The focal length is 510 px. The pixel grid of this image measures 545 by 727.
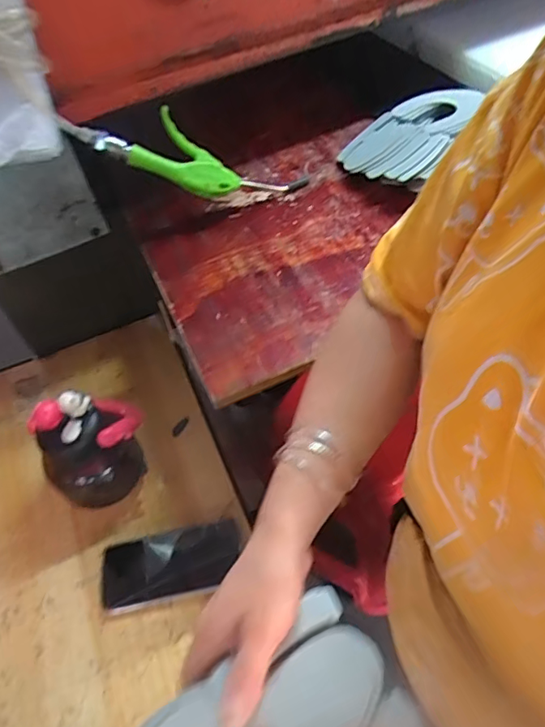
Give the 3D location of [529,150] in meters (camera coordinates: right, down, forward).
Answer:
(0.129, -0.107, 0.258)

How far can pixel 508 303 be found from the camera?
10.06 inches

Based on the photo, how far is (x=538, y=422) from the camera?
0.751 feet

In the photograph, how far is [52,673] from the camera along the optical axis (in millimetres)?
550

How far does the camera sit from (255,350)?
504 mm

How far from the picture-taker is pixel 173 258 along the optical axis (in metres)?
0.62

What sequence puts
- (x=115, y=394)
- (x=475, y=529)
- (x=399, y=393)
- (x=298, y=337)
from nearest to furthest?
1. (x=475, y=529)
2. (x=399, y=393)
3. (x=298, y=337)
4. (x=115, y=394)

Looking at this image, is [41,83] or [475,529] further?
[41,83]

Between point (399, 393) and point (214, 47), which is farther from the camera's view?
point (214, 47)

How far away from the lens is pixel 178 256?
62.4 centimetres

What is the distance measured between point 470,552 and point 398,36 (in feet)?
2.79

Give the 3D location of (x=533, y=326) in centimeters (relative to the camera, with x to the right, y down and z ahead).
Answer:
(12.2, -1.7, 24.1)

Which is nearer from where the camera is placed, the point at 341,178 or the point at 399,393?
the point at 399,393

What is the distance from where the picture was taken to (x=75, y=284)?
2.357 ft

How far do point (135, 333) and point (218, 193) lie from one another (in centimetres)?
32.4

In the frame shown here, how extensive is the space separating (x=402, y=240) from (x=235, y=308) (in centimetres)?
23.1

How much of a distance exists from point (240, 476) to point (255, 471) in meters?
0.04

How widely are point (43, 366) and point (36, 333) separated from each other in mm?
66

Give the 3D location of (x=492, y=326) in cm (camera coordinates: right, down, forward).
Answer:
(11.2, -1.9, 26.3)

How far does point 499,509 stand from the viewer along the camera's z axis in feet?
0.84

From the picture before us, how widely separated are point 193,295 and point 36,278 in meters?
0.27

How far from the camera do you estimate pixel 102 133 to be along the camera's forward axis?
0.58 metres

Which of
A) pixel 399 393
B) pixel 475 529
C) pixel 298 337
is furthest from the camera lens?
pixel 298 337
